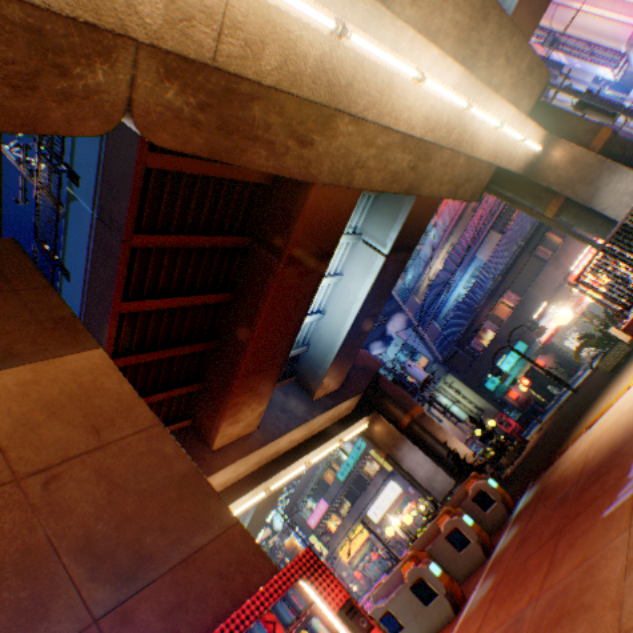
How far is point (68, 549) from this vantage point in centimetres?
361

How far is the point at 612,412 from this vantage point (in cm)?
877

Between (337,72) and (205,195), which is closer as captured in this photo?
(337,72)

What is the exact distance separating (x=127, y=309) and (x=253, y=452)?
285 inches

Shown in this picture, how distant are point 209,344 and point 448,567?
855 centimetres

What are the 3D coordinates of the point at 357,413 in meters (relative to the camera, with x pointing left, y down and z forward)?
(-2.06, 4.87, 21.09)

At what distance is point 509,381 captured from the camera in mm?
29980

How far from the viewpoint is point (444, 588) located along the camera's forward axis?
757 centimetres

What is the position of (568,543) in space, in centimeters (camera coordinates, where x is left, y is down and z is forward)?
(-320, 289, 535)

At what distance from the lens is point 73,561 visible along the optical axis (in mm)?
3554

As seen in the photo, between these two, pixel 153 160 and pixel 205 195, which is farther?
pixel 205 195

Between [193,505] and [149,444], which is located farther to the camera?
[149,444]

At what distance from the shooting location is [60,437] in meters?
4.44

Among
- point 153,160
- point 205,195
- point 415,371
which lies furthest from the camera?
point 415,371

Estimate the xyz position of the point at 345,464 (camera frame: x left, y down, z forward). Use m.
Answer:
(-2.89, 14.64, 41.61)

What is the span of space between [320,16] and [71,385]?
549cm

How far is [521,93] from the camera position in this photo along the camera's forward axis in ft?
43.0

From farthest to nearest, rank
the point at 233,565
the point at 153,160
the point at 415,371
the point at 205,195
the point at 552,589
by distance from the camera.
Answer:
the point at 415,371 > the point at 205,195 > the point at 153,160 > the point at 552,589 > the point at 233,565

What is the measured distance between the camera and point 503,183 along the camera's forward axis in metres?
16.8

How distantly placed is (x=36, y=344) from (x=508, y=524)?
389 inches

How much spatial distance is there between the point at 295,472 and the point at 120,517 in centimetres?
1428

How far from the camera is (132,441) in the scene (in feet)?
15.5

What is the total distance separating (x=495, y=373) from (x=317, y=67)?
16549 mm
